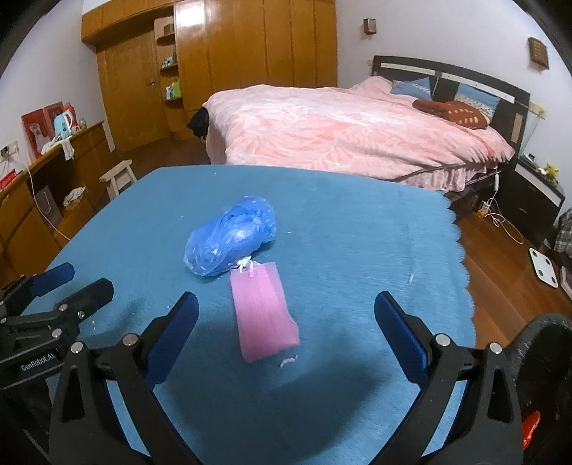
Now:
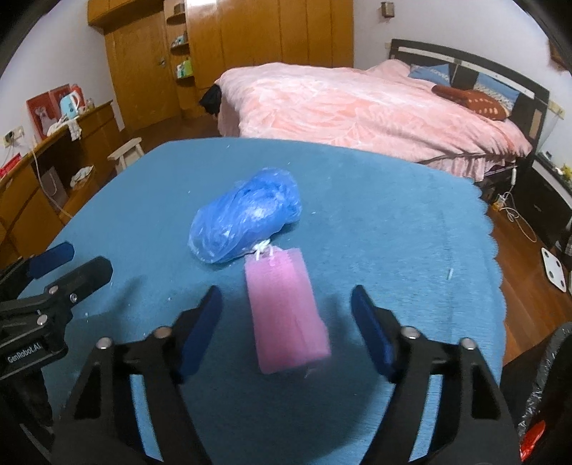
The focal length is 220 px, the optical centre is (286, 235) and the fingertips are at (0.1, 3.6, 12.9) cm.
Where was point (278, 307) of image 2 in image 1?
[256, 309]
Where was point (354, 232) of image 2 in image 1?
[323, 248]
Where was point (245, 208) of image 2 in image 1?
[229, 230]
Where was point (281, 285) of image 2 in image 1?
[259, 292]
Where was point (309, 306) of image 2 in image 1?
[281, 308]
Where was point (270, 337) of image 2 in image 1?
[250, 333]
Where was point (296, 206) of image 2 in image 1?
[271, 228]
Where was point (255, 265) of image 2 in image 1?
[238, 277]
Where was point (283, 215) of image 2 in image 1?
[260, 235]
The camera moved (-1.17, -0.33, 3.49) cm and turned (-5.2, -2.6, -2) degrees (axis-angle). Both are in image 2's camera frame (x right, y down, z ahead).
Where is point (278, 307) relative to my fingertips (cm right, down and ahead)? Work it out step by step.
Match in image 1: (256, 309)
Lens distortion: too large to triangulate
Estimated depth ≈ 12.2 cm
Right of the camera ≈ -0.5 cm
Down from the camera ≈ 4.2 cm
From the fingertips = (right, down, depth) - fingertips = (-0.5, 4.2, 12.2) - (0.1, 3.6, 12.9) = (-0.6, 0.6, -0.7) cm
If I closed now, would that point be between the fingertips? yes
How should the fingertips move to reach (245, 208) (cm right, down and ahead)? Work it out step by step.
Match in image 1: (229, 230)
Lens distortion: small
Corrected for the turn = (229, 230) rotated by (5.2, 2.6, 2) degrees = (240, 208)
Parallax in x = 240 - 245 = -5 px, too small to triangulate
Estimated depth ≈ 15.1 cm
Right of the camera = (x - centre x) · depth / focal length = (245 - 286) · 15.1 / 220 = -2.8 cm
Down from the camera = (y - centre y) · depth / focal length = (208 - 235) · 15.1 / 220 = -1.9 cm
From the fingertips = (right, down, depth) - fingertips = (-2.8, -1.9, 15.1) - (0.1, 3.6, 12.9) = (-2.9, -5.5, 2.2) cm
If I closed now, would that point be between the fingertips? no
